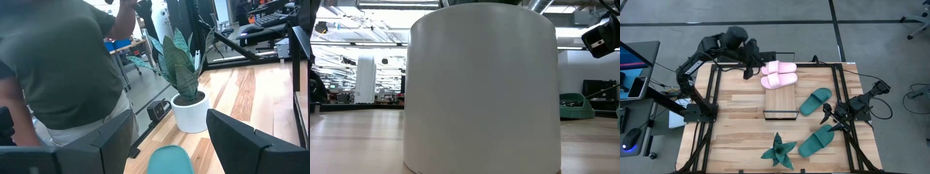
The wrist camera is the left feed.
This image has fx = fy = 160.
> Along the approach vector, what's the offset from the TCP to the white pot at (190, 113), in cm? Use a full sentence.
Looking down the gripper's axis, the fingertips are behind the white pot at (190, 113) by 21.9 cm.
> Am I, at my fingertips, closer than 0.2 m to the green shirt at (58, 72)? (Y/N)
N.
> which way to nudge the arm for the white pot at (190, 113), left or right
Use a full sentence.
The lateral correction needed for the white pot at (190, 113) is to the right.
